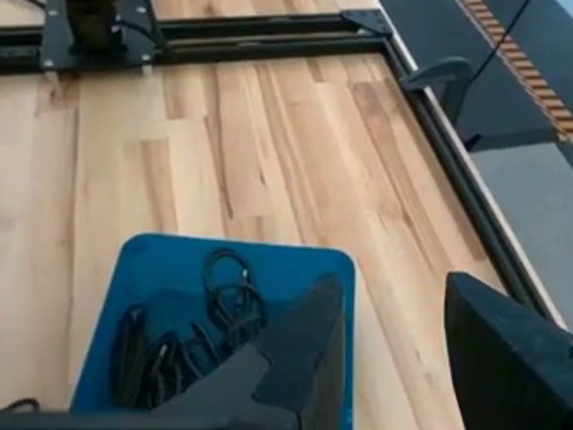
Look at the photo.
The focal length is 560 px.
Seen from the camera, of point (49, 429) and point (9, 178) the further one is point (9, 178).
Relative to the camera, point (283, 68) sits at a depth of 28.8 inches.
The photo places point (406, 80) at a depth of 27.1 inches.
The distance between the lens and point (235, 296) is 18.8 inches.
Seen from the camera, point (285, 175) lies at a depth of 24.1 inches.
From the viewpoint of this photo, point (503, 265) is 21.2 inches away.
